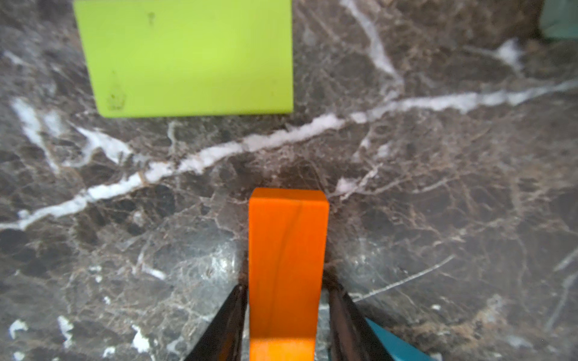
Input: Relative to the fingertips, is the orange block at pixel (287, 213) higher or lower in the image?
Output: higher
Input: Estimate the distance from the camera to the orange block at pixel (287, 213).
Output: approximately 70 mm
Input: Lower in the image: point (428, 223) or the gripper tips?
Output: the gripper tips
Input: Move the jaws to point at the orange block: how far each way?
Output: left 0 mm and up 47 mm
